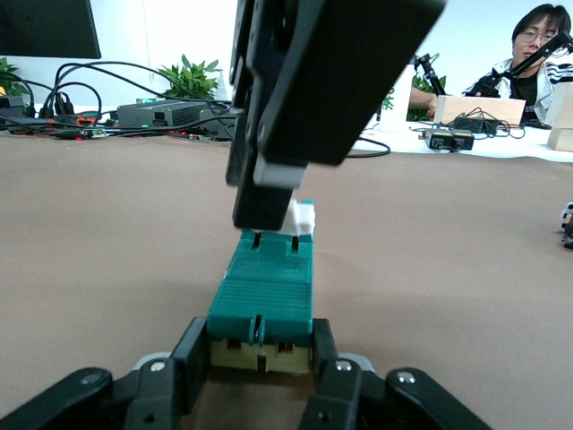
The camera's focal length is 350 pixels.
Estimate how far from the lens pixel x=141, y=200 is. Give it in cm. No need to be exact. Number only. 35
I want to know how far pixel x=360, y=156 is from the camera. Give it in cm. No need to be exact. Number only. 58
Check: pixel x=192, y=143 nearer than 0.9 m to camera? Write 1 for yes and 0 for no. 1
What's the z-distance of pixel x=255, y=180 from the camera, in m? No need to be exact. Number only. 0.15
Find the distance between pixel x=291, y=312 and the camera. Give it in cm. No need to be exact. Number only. 14
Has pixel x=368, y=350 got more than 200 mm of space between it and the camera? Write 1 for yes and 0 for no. 0
